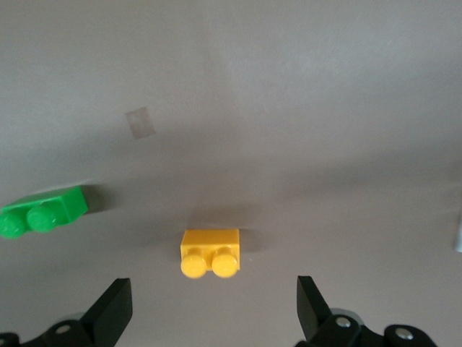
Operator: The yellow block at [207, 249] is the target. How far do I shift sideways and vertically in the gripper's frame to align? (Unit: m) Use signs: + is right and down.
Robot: (-0.017, 0.027)
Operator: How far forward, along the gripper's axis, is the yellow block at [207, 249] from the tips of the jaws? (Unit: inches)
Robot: 5.1
